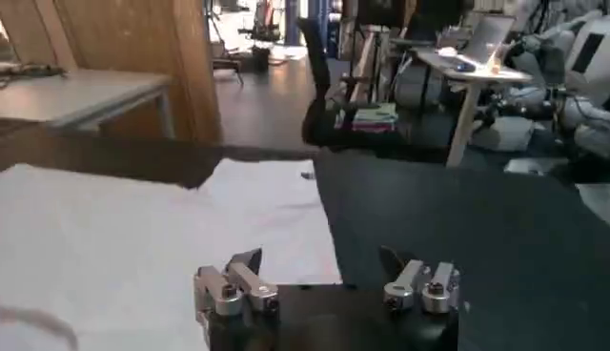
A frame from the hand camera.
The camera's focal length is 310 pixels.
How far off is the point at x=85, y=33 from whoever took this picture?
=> ~1.461 meters
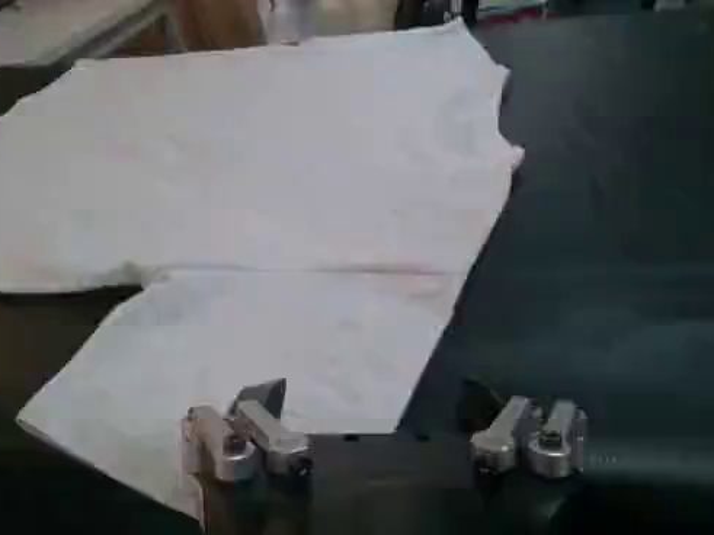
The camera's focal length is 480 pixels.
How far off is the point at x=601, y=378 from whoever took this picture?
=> ~0.230 meters
